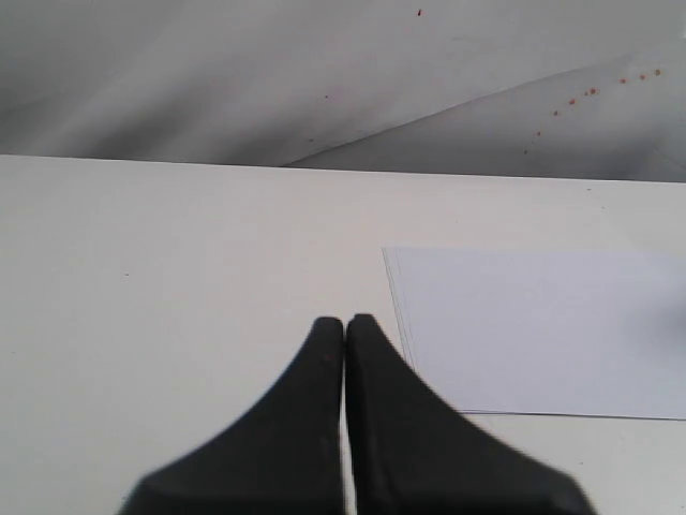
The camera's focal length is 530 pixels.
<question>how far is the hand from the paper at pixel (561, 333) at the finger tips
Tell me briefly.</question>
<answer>From the end effector fingertips to the paper at pixel (561, 333) it is 14.8 inches.</answer>
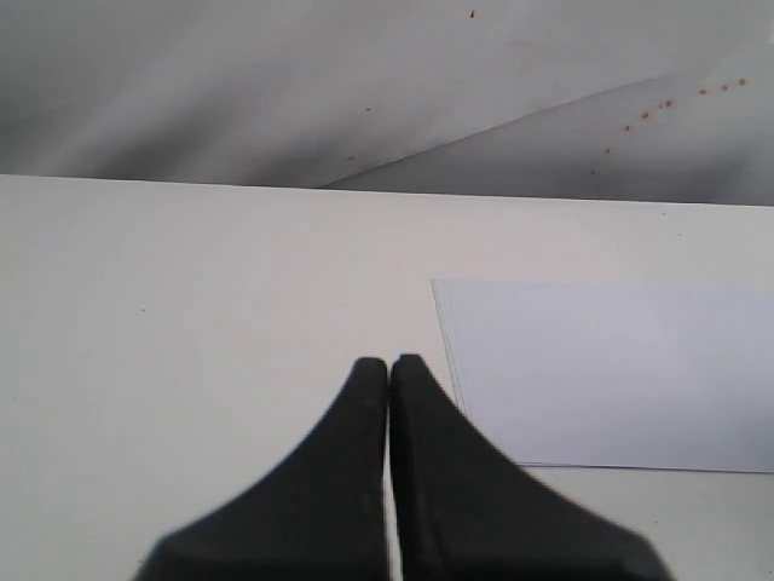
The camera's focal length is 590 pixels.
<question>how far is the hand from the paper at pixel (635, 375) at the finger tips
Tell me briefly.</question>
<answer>From the end effector fingertips to the paper at pixel (635, 375) it is 14.9 inches.</answer>
